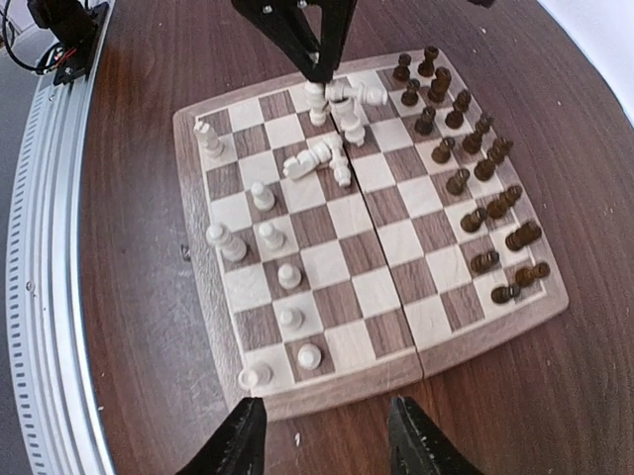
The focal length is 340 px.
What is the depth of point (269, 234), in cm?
24.0
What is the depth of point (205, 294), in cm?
24.1
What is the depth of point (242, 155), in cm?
27.5
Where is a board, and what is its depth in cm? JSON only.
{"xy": [392, 302], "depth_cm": 23.4}
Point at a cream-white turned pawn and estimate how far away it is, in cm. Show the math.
Location: (289, 274)
Opposite edges: (289, 264), (289, 289)
Size in the image = 289 − 264 = 25 px
Actual size ≈ 1.8 cm
Distance from the camera = focal length × actual size ÷ size in the image = 340 × 1.8 ÷ 25 = 24.5 cm
